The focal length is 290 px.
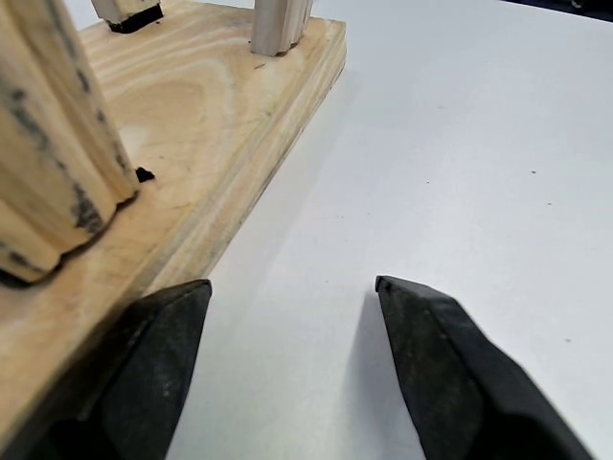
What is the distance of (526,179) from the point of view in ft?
0.45

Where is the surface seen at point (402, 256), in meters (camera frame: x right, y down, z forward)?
(0.040, 0.000, 0.115)

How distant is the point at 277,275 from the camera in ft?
0.36

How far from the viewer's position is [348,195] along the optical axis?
0.13 metres

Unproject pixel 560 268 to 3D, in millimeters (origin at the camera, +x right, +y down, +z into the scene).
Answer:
(99, 5, 111)

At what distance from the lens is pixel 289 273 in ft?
0.36

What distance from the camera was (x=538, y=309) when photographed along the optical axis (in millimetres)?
102

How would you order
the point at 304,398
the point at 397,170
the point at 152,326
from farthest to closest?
the point at 397,170, the point at 304,398, the point at 152,326

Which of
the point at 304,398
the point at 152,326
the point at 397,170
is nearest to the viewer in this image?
the point at 152,326

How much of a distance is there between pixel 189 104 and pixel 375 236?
9.8 cm

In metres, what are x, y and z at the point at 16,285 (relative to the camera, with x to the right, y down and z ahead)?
(-0.076, 0.008, 0.077)

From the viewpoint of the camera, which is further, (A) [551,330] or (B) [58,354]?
(A) [551,330]

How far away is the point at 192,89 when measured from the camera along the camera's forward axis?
133 mm

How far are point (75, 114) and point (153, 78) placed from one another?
8.9cm

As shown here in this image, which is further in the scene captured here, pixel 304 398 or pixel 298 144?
pixel 298 144

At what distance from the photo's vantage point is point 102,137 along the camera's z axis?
7.7 centimetres

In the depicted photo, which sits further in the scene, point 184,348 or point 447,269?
point 447,269

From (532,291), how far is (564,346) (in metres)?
0.02

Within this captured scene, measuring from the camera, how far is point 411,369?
7.4 centimetres

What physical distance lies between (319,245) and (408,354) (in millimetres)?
56

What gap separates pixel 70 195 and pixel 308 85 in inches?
4.80

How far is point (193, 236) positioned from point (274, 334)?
4.2cm

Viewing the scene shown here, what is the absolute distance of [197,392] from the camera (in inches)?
3.45
